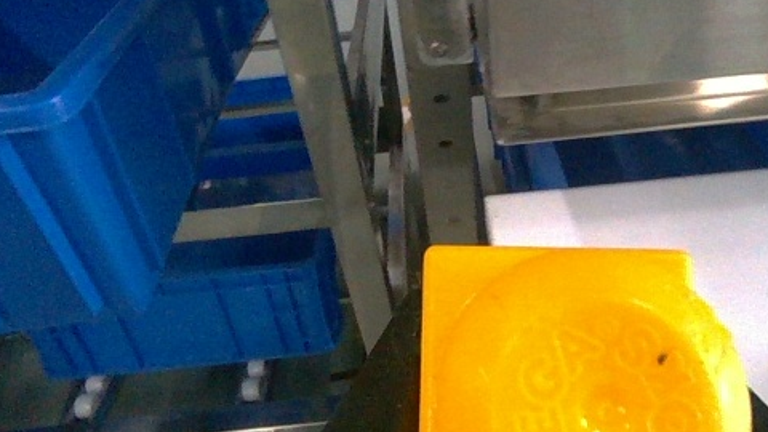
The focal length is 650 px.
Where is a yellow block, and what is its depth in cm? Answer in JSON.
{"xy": [586, 405], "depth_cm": 6.3}
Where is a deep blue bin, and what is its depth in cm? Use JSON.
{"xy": [95, 36], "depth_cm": 40.4}
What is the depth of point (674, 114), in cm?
37.6
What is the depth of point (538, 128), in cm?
37.2
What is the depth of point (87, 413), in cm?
88.2
